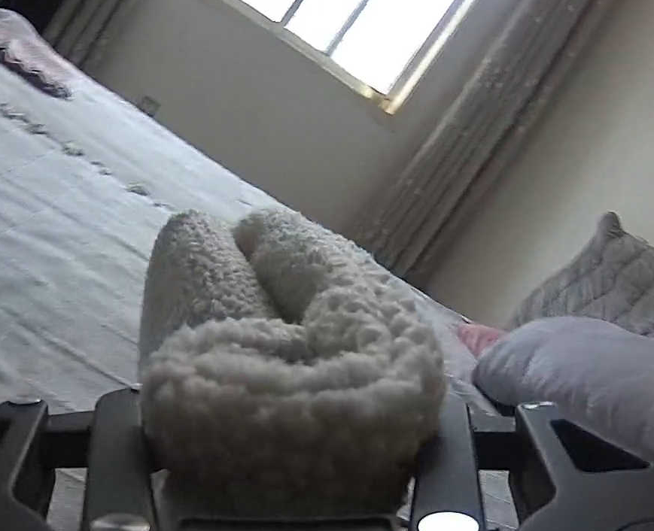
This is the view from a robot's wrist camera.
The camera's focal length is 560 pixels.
dist the point at (25, 224) to the point at (187, 177)? Measure in centimetres.
68.8
Tell me if the point at (25, 224) is beyond 100 centimeters from the camera. (Y/N)
N
Who is nearer to the camera, the point at (187, 177) or the point at (570, 43)?
point at (187, 177)
The point at (250, 450) vs the point at (128, 265): is the first one nearer the camera? (Y/N)
Y
I need to know: is the point at (263, 39) nearer the camera than the point at (582, 360) is? (Y/N)
N
